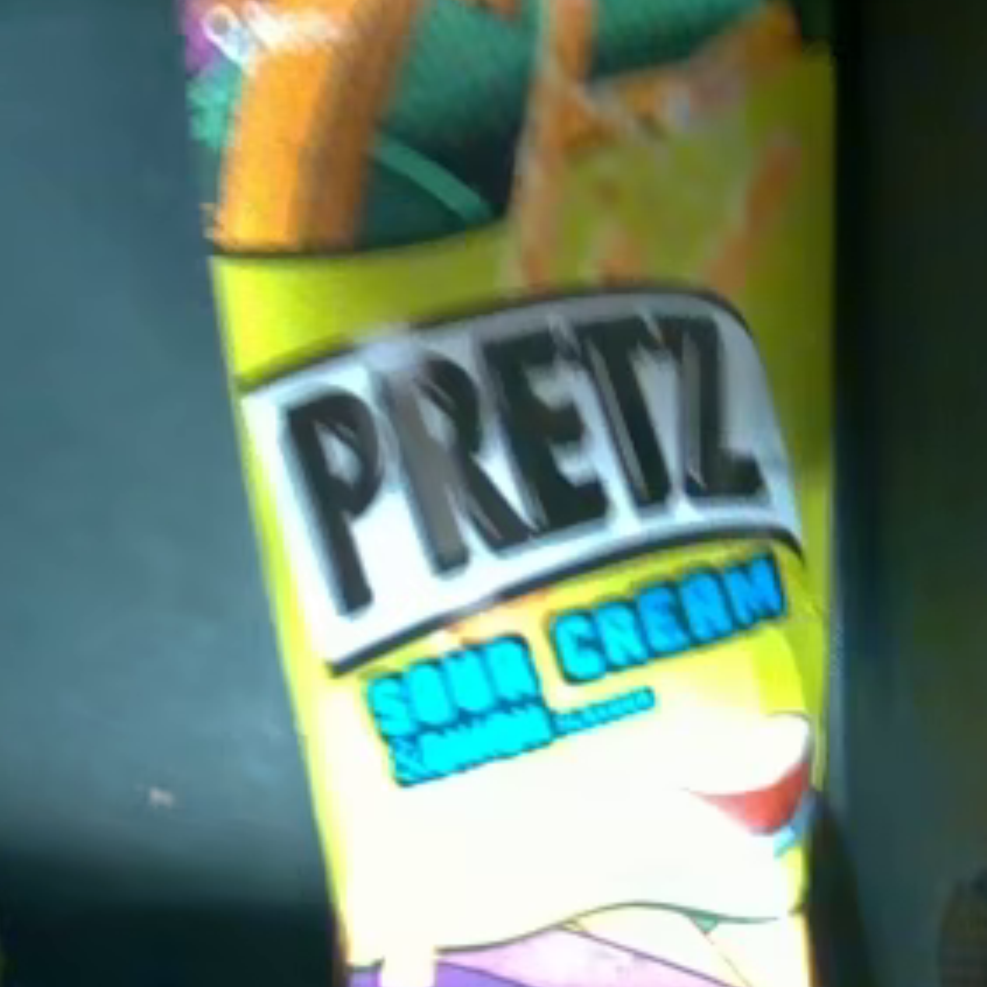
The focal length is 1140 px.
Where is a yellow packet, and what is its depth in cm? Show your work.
Location: (516, 110)
Opposite edges: (254, 515), (832, 498)
Apparent size = sqrt((832 - 254)^2 + (515 - 498)^2) = 578 px
Physical size ≈ 7.0 cm
Distance from the camera = focal length * physical size / apparent size = 1140 * 7.0 / 578 = 13.8 cm
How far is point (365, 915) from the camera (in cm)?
14.5
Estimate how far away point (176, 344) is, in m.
0.174
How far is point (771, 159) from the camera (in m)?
0.130
